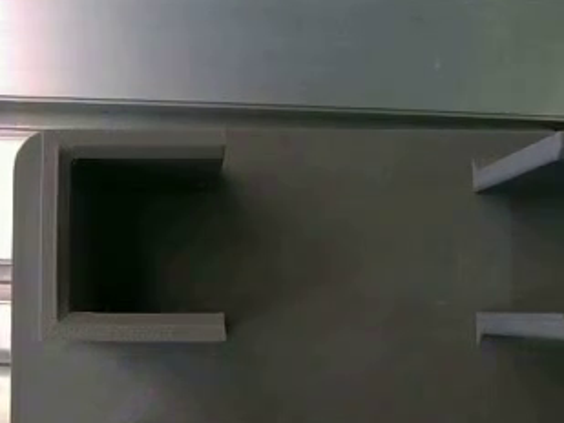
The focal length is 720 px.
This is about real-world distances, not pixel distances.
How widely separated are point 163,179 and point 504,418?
0.312 feet

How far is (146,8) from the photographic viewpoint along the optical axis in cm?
17.7

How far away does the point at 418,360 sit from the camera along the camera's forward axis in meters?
0.17

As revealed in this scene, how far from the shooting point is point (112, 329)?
12.4 cm

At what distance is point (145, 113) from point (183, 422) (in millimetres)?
74

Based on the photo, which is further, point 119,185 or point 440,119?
point 440,119

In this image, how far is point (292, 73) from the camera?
0.18 metres

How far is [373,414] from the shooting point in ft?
0.54

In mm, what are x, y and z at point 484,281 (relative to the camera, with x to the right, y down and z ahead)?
(46, 16, 173)

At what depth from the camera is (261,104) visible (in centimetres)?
17.7

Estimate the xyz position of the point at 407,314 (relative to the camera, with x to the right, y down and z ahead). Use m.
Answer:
(0.029, 0.024, 0.170)

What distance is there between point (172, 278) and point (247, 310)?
1.9 cm

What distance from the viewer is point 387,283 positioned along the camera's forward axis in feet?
0.56

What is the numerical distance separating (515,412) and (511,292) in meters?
0.03

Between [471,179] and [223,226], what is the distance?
0.06 meters

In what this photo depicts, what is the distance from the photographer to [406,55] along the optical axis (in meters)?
0.18

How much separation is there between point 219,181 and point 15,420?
7.2 cm

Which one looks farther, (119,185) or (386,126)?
(386,126)

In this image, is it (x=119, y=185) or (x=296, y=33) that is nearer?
(x=119, y=185)

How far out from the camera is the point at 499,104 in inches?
7.27

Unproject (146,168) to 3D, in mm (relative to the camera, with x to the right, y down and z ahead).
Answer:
(-26, -8, 139)
